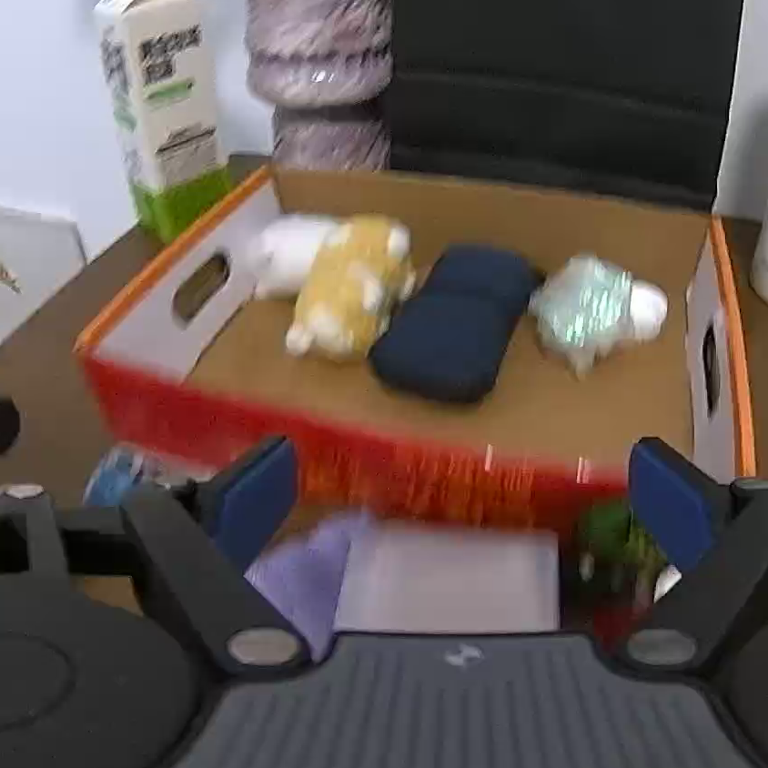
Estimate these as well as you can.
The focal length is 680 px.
Counting objects from the left edge of the photo, would the red-green toy located at (618, 550) be counted before the dark blue pouch located at (454, 328)? -> no
If this image were projected onto a thin translucent screen, which side of the dark blue pouch located at (454, 328) would the pale green packet located at (591, 309) seem to be on, left or right, to someone standing behind the screen? -> left
In the camera view, does sliding the yellow plush located at (349, 296) away from the red-green toy located at (618, 550) mean moving it left or right? -> left
